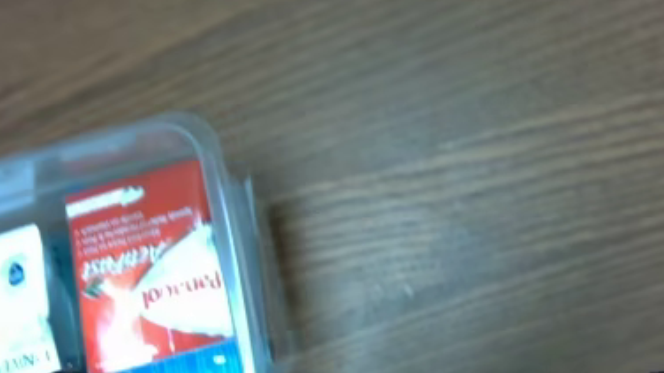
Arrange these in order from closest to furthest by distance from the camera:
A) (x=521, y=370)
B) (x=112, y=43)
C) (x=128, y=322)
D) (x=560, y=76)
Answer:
(x=128, y=322) < (x=521, y=370) < (x=560, y=76) < (x=112, y=43)

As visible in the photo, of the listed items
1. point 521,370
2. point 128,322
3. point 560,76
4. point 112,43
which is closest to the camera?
point 128,322

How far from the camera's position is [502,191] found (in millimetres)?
311

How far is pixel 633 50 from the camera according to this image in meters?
0.314

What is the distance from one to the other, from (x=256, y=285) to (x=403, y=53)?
6.62 inches

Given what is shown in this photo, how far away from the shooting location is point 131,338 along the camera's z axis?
10.39 inches

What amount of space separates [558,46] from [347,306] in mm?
190

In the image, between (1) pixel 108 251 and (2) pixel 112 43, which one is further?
(2) pixel 112 43

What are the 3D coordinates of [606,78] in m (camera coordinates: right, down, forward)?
(0.154, -0.060, 0.314)

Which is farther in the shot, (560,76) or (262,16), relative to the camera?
(262,16)

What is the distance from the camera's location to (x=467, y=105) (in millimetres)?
325

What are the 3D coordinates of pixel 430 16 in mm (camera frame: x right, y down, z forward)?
(59, -101, 340)

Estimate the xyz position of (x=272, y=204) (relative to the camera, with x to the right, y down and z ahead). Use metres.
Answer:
(-0.034, 0.010, 0.333)

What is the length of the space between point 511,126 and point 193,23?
0.676 ft

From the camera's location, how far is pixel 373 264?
0.315 metres

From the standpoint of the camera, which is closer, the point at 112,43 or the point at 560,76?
the point at 560,76

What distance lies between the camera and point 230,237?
231 mm

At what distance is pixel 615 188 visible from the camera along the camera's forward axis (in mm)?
300

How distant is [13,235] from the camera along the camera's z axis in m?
0.309

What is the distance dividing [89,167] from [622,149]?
27.0 centimetres

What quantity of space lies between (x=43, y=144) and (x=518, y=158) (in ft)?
0.951

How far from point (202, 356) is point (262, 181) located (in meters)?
0.113

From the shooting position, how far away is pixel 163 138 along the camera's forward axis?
0.251m
